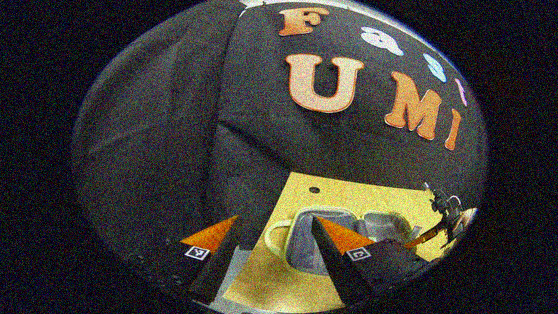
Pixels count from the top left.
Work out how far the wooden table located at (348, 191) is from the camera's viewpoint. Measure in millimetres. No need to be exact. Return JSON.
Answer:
{"estimate_mm": 547}
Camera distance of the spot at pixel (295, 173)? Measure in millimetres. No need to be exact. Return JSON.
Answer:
{"estimate_mm": 696}
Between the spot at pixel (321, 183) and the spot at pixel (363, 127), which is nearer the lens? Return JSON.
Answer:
{"estimate": "spot at pixel (363, 127)"}
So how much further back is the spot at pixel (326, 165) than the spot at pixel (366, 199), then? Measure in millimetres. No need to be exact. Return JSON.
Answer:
{"estimate_mm": 152}
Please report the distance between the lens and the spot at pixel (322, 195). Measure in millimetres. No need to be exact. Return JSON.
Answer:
{"estimate_mm": 522}
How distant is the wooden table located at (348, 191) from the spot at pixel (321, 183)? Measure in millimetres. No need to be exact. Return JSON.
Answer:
{"estimate_mm": 132}
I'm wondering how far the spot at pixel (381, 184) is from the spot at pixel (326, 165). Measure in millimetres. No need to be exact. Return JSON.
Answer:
{"estimate_mm": 344}
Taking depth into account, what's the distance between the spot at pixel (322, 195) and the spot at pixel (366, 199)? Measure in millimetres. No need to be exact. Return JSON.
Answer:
{"estimate_mm": 206}
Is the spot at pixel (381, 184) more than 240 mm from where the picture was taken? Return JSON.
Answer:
{"estimate": true}
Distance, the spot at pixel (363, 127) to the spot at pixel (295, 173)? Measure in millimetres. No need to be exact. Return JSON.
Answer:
{"estimate_mm": 409}
